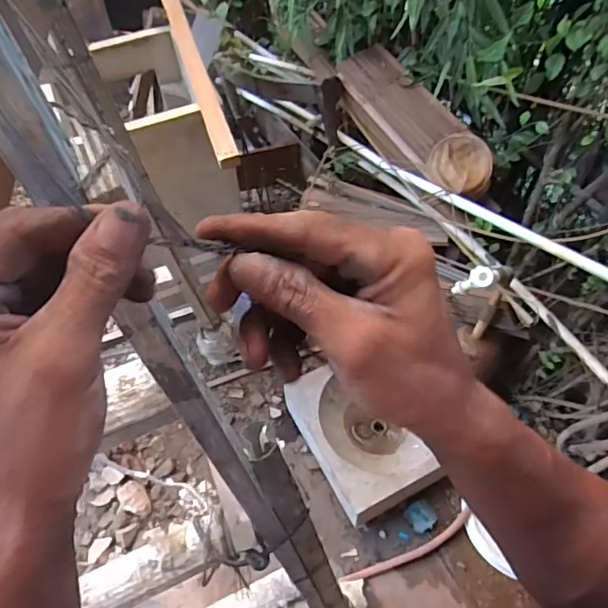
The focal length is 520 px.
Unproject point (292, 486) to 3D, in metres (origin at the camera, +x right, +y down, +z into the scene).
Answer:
(-0.013, 0.212, 0.607)

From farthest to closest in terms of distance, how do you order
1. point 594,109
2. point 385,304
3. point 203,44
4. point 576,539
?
1. point 203,44
2. point 594,109
3. point 576,539
4. point 385,304

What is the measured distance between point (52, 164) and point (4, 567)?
0.562 feet

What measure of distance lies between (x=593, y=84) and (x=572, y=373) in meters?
0.810

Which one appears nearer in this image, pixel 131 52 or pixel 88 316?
pixel 88 316

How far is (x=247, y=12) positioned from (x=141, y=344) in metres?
2.165

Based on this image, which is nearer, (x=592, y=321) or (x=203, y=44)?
(x=592, y=321)

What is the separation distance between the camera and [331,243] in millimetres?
229

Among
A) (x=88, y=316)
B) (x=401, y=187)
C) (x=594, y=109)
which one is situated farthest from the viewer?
(x=401, y=187)

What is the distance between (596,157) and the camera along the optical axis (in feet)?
4.355

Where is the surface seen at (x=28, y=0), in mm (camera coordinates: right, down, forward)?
(-129, -142, 246)

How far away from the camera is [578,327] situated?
1377 millimetres

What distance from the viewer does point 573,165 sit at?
1155 millimetres

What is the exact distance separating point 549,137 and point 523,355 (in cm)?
67.3

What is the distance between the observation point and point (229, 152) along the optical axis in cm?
114.4

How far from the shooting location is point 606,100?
101.2cm

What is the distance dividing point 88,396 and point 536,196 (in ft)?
4.172

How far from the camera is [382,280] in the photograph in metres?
0.233

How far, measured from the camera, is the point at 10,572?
0.658ft

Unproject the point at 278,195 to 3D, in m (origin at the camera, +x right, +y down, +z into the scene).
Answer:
(-0.106, -0.456, 2.195)

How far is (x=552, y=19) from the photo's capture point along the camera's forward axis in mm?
1158

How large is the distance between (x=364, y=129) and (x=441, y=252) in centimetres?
40.8

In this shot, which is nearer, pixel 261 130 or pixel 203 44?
pixel 203 44
